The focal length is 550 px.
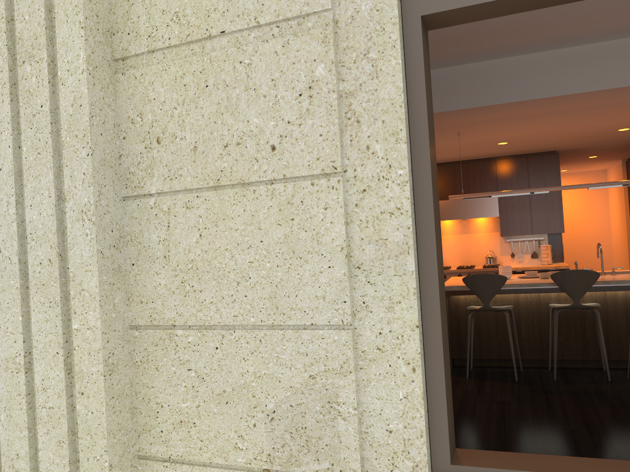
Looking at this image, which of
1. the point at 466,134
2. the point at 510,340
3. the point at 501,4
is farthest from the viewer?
the point at 466,134

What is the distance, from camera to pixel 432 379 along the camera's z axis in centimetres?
187

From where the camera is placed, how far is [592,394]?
15.3 feet

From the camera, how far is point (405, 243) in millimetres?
1849

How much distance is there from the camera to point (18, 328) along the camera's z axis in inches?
90.3

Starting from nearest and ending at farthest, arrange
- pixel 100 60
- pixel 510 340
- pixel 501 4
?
1. pixel 501 4
2. pixel 100 60
3. pixel 510 340

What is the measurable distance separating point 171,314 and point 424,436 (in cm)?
106

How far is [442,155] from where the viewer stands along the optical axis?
7.86m

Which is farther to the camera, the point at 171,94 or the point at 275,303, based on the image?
the point at 171,94

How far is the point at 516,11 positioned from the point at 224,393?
1742 mm

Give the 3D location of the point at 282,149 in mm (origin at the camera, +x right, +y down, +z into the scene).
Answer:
(-118, -315, 1988)

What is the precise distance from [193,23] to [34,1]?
703 mm

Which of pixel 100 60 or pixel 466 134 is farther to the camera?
pixel 466 134

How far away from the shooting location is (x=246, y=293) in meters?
2.05

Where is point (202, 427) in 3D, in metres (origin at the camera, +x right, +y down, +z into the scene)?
(-0.44, 0.75, 2.13)

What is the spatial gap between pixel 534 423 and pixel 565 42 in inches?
123

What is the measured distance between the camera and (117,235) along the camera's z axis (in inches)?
87.9

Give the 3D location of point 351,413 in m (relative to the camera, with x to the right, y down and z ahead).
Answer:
(0.13, 0.62, 1.90)

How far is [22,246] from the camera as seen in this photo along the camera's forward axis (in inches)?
91.0

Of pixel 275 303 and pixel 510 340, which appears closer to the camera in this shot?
pixel 275 303

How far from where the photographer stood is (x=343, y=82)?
75.8 inches

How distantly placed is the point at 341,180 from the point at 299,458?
1.01 metres

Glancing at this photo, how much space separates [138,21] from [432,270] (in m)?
1.54
